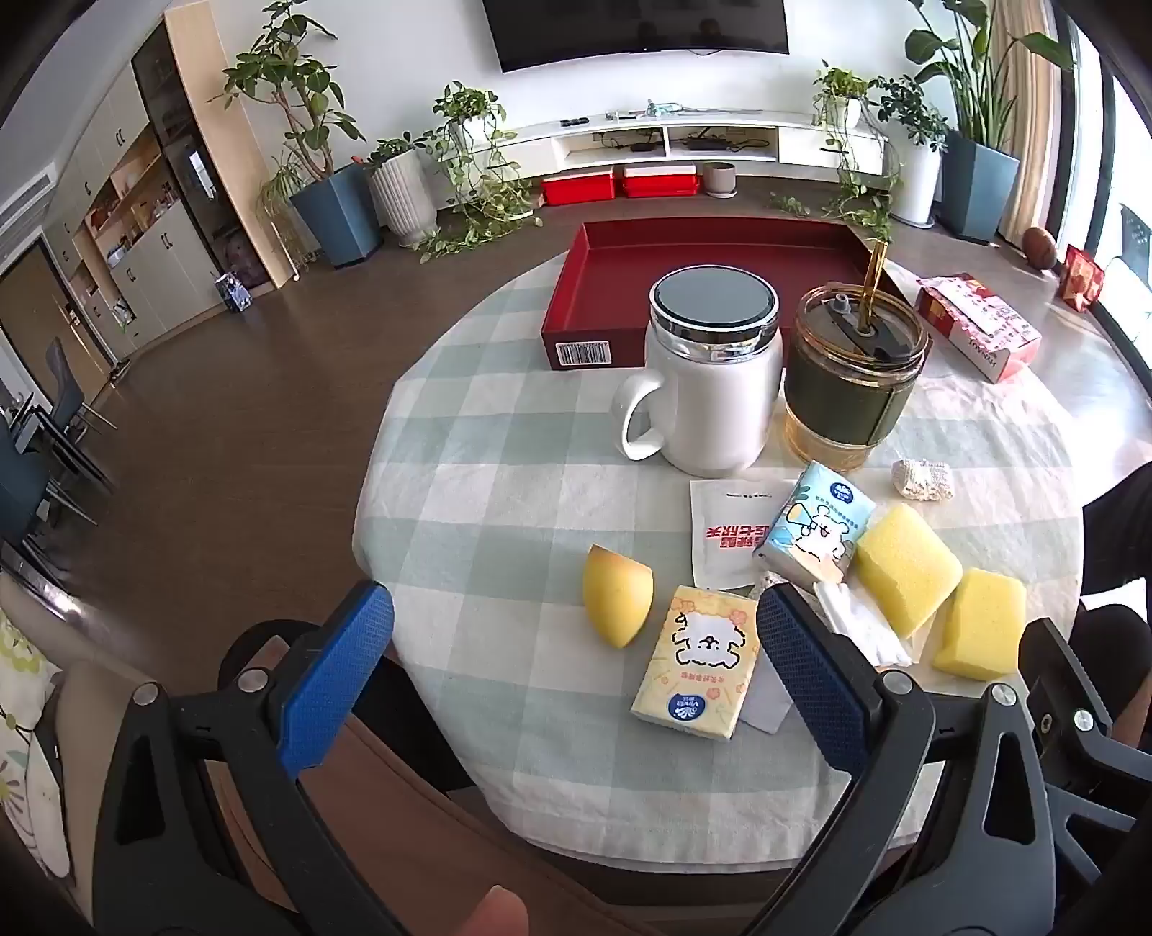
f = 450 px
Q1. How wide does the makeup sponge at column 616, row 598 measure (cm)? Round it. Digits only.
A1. 4

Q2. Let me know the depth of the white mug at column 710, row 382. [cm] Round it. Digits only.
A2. 23

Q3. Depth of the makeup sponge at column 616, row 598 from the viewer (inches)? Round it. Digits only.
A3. 9

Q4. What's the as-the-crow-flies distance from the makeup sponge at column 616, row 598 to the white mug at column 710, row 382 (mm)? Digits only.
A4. 127

